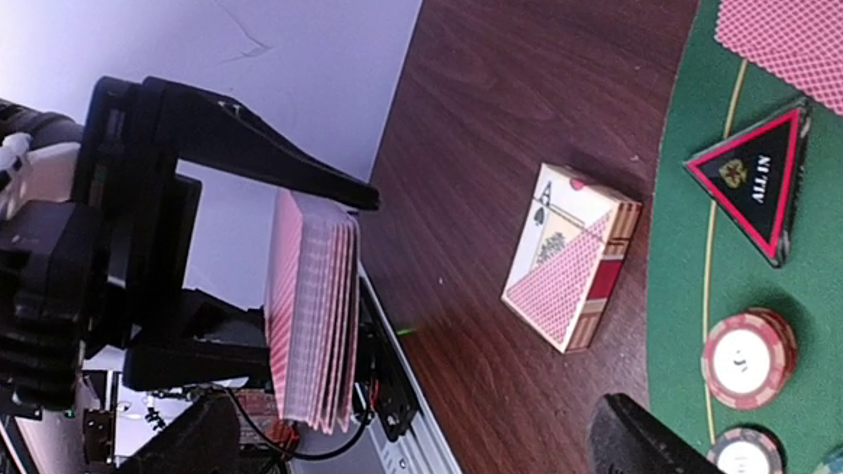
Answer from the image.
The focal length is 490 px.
For the TCP to aim directly at the triangle marker, the required in-plane correction is 14.1 centimetres to the right and 1.7 centimetres up.
With respect to the fingers, the box seen at (580, 225) is located on the right.
The z-distance from the camera to the box seen at (580, 225) is 25.0 centimetres.
To be level with the triangle marker, the gripper must still advance 9.2 centimetres.
